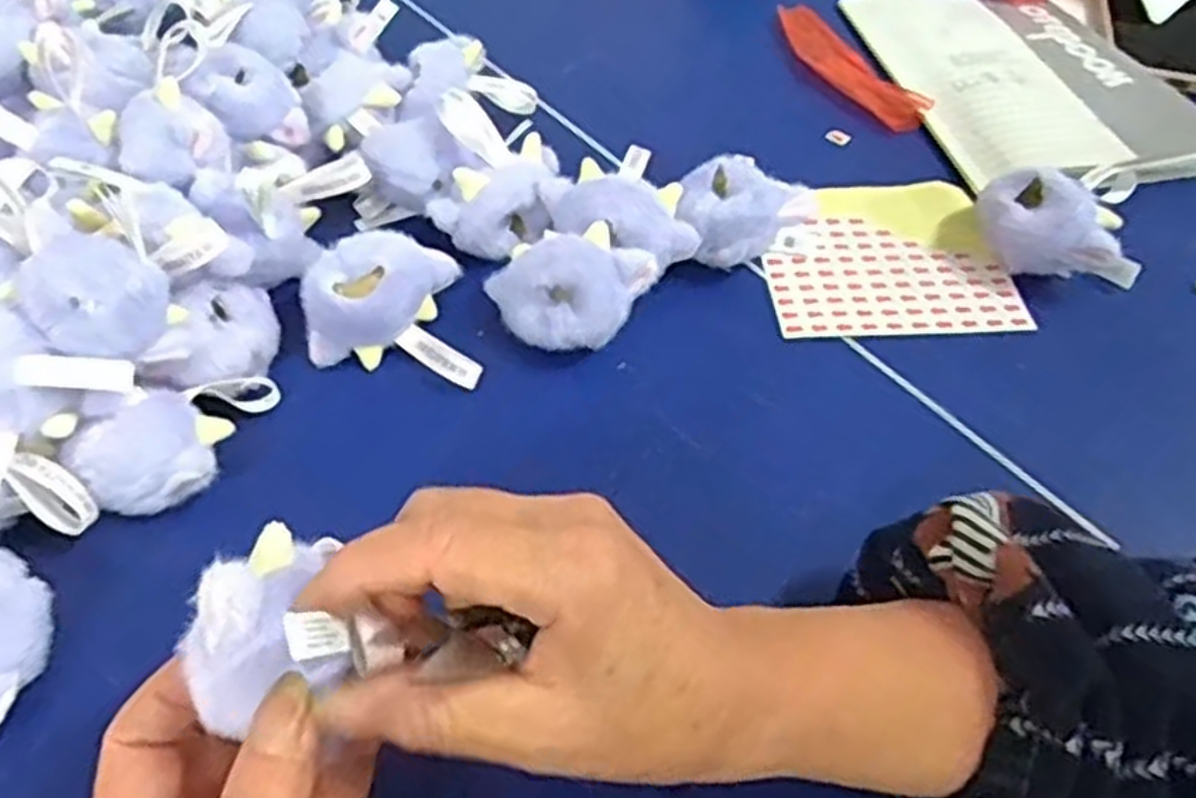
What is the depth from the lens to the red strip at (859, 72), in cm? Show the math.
Edges: (777, 12), (920, 125)
True size across the line of sight ≈ 11.4 cm
Size in the image = √((920 - 777)² + (125 - 12)²) = 182 px
Focal length ≈ 930 px
Depth = focal length · true size / size in the image = 930 · 11.4 / 182 = 58.3 cm
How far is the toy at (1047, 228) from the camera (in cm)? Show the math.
Edges: (987, 247), (1138, 265)
True size across the line of sight ≈ 7.5 cm
Size in the image = √((1138 - 987)² + (265 - 247)²) = 152 px
Depth = focal length · true size / size in the image = 930 · 7.5 / 152 = 45.9 cm
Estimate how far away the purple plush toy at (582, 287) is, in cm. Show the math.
Edges: (605, 223), (519, 340)
True size across the line of sight ≈ 6.7 cm
Size in the image = √((605 - 519)² + (340 - 223)²) = 145 px
Depth = focal length · true size / size in the image = 930 · 6.7 / 145 = 43.0 cm
